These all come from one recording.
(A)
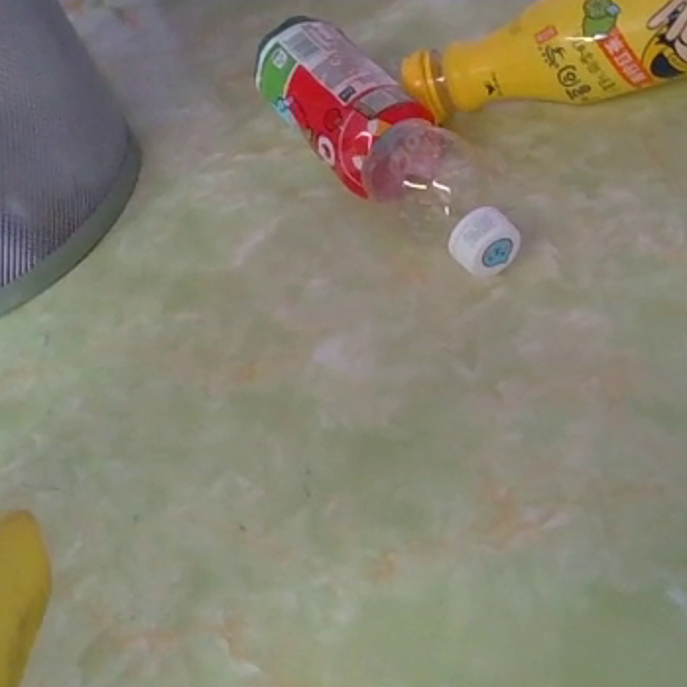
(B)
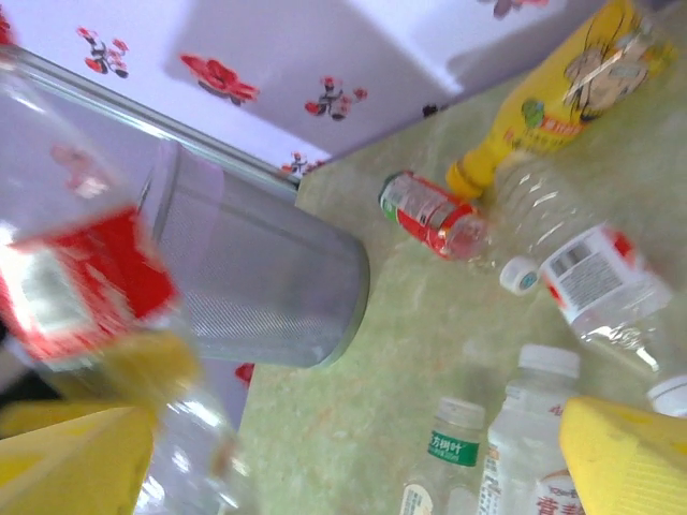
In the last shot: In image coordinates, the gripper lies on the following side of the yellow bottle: left.
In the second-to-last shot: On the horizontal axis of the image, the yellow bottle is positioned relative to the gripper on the right.
